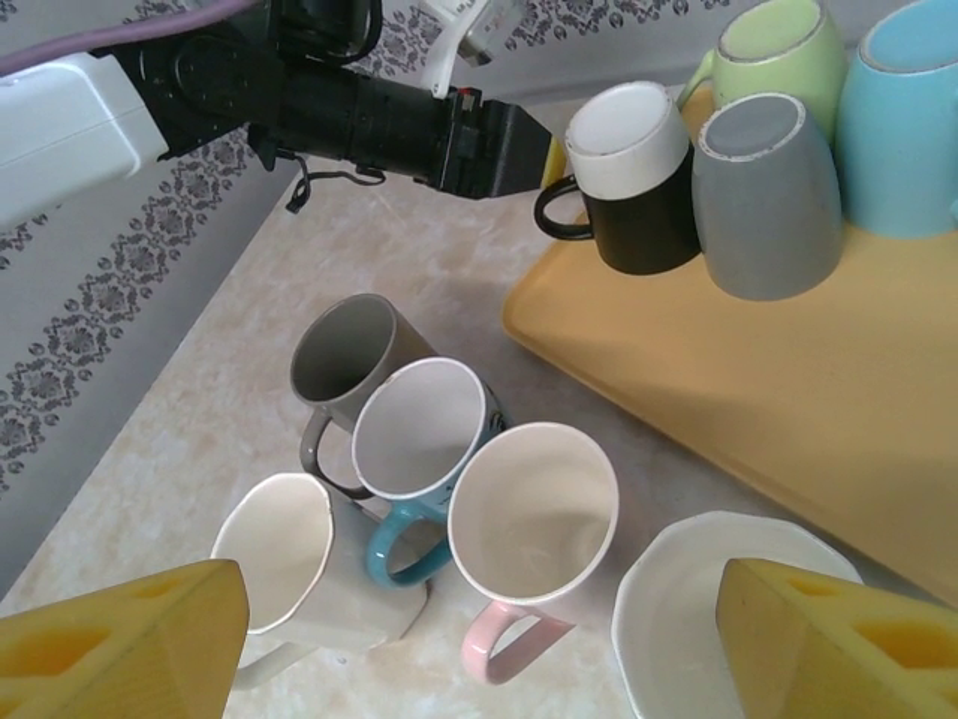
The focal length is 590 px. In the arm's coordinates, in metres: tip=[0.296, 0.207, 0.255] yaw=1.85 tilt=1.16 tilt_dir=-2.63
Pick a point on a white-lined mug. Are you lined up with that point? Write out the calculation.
White-lined mug: at (677, 616)
Spot straight below the gripper: (683, 702)
Offset right in the image ≈ 0.002 m
Offset up in the image ≈ 0.029 m
Image right, in the arm's axes = (cos(yaw), sin(yaw)) = (cos(1.85), sin(1.85)) = (-0.276, 0.961)
Image up, in the arm's axes = (-sin(yaw), cos(yaw)) = (-0.961, -0.276)
Move = offset right × image right + offset up × image up = 0.002 × (-0.276, 0.961) + 0.029 × (-0.961, -0.276) = (-0.028, -0.006) m
Target = tip + move = (0.296, 0.207) + (-0.028, -0.006) = (0.268, 0.201) m
Distance to move = √((-0.028)² + (-0.006)²) = 0.029 m
Lined up (within 0.02 m)? 0.029 ≥ 0.02, so no
